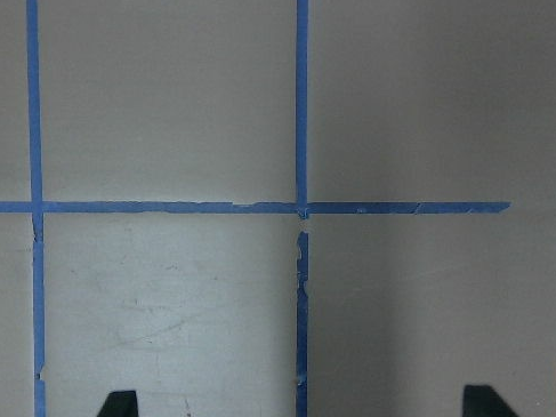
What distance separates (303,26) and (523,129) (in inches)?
8.55

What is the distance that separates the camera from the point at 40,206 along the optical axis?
18.62 inches

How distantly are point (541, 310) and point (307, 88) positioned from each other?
293 millimetres

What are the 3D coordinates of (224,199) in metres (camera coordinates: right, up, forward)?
(-0.049, 0.008, 0.478)

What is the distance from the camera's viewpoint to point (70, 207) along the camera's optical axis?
0.474 m

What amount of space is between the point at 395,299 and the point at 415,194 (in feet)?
0.318

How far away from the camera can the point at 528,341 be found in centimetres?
49.3

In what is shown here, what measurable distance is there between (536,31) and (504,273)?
218 mm

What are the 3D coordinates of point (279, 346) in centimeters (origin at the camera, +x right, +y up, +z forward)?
(0.1, -12.7, 48.6)

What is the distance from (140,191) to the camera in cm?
47.5

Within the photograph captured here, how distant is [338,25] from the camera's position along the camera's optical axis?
1.552 feet

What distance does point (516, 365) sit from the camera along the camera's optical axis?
49.4 cm

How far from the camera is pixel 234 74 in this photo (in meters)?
0.472

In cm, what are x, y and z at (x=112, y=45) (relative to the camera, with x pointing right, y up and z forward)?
(-14.8, 14.6, 46.8)

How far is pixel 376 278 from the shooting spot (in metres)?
0.486

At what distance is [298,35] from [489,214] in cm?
23.4

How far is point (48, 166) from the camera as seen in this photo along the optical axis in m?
0.471

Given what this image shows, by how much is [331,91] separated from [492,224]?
18.8cm
